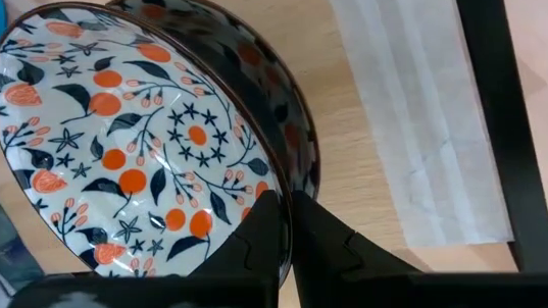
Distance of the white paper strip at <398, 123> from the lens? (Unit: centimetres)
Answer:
15.7cm
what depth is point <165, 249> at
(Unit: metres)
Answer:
0.154m
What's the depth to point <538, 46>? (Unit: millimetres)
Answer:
233mm
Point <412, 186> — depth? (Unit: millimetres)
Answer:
166mm
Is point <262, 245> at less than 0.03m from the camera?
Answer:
no
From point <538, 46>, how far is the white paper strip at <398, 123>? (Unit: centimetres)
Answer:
15.6cm
